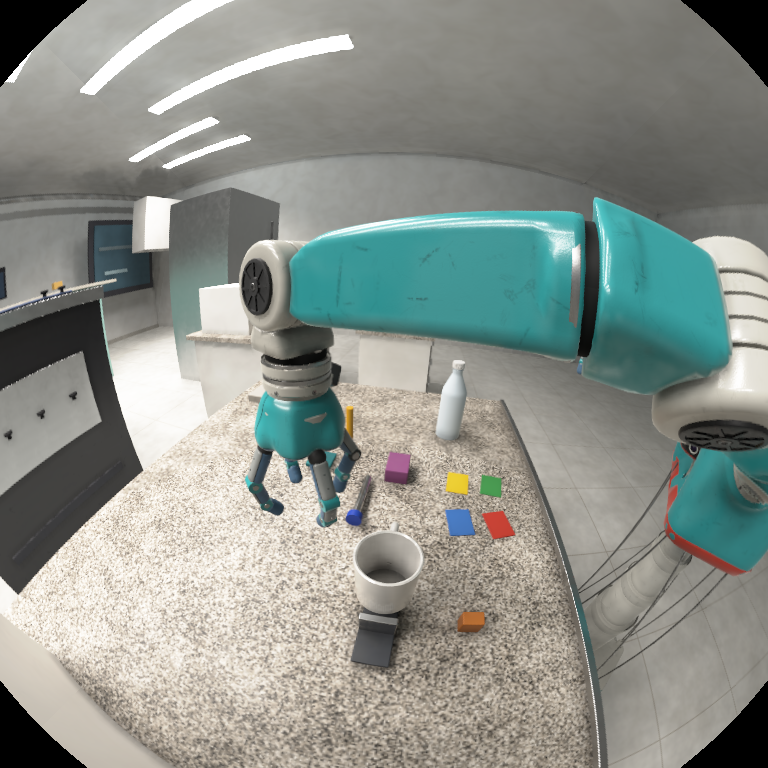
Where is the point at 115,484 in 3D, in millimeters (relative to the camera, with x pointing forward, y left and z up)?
(1200, 1678, -628)

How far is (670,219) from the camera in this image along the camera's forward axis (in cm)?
297.0

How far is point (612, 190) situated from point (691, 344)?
630.8 cm

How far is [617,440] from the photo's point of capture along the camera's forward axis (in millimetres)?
2281

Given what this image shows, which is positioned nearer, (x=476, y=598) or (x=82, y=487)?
(x=476, y=598)

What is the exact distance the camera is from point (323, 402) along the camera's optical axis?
0.232m

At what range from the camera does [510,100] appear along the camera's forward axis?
1910mm

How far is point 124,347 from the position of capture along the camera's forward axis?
4.327m

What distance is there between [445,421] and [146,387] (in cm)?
368.1

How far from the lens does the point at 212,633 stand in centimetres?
25.4

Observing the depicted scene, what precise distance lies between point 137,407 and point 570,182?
23.780 feet

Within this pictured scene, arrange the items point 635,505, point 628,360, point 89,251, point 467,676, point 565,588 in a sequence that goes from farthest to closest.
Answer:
point 89,251
point 635,505
point 565,588
point 467,676
point 628,360

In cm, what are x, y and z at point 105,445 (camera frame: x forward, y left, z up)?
(114.7, 165.4, -36.5)

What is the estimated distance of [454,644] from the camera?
0.931 ft

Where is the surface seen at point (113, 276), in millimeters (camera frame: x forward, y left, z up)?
(3800, 5447, 2165)

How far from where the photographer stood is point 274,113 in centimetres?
245.3

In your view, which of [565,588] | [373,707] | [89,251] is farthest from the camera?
[89,251]

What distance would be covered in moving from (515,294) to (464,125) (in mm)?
4482

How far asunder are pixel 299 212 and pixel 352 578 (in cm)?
574.8

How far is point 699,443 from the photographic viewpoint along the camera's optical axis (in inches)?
3.54

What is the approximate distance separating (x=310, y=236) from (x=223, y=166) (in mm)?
2511

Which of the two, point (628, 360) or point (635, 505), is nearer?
point (628, 360)

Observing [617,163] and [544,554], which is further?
[617,163]
